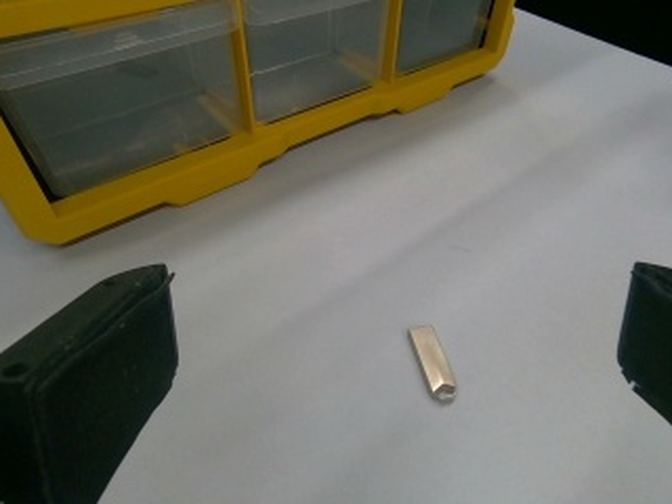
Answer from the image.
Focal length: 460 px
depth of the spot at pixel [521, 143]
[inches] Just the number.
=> 13.5
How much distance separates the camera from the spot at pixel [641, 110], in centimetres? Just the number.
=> 38.5
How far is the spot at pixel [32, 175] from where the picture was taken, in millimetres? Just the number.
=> 213
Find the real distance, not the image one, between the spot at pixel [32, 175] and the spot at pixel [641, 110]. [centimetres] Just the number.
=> 44.8
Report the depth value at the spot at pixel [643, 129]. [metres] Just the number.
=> 0.363
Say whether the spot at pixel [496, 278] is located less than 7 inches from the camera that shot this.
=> No.
